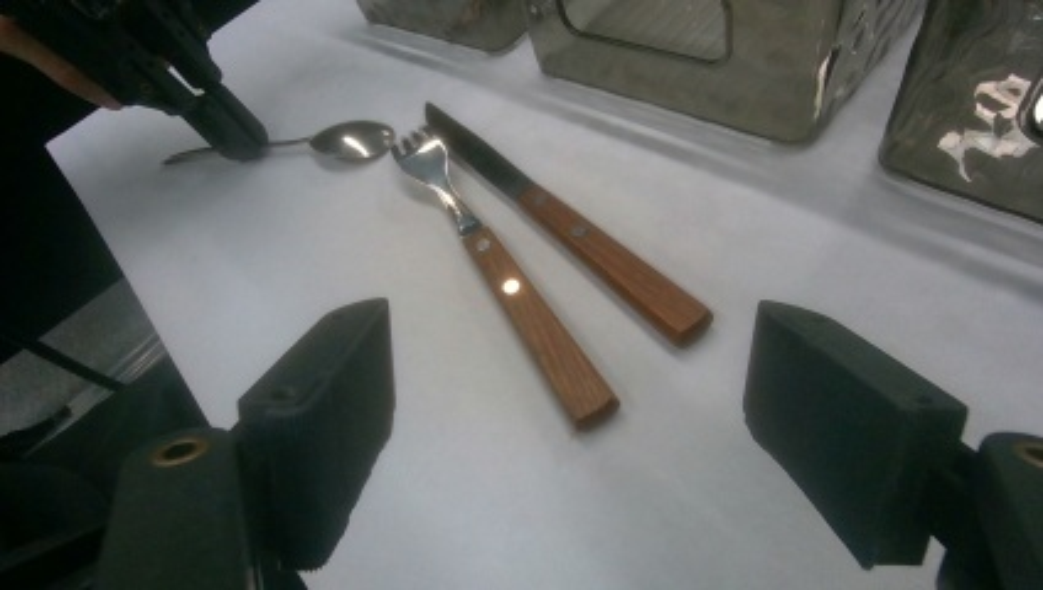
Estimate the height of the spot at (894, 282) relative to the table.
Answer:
~0 mm.
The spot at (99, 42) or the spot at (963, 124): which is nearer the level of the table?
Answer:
The spot at (963, 124).
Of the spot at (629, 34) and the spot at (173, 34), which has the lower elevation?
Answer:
The spot at (629, 34).
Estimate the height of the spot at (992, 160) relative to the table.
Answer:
~22 mm.
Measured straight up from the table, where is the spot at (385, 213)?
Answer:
~0 mm.
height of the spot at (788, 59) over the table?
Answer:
~41 mm.
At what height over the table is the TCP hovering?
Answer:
~73 mm.
